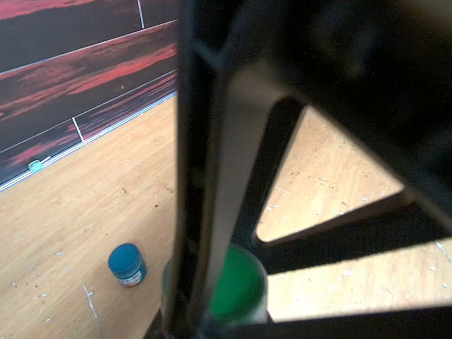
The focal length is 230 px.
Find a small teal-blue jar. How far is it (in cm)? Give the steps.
Pixel: (127, 265)
Edge pixels: (116, 247), (139, 282)
Apparent size = √((139 − 116)² + (282 − 247)²) = 42 px
Real size ≈ 4.4 cm
Distance = focal length × real size / apparent size = 230 × 4.4 / 42 = 24.1 cm
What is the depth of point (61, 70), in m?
0.425
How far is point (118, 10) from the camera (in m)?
0.463
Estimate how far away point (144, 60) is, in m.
0.552
